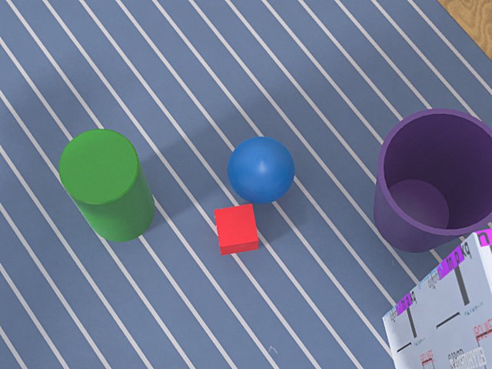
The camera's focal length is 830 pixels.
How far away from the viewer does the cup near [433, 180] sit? around 49.8 centimeters
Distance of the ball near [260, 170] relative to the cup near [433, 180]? around 10.8 centimeters
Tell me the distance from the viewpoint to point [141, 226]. around 48.4 centimeters
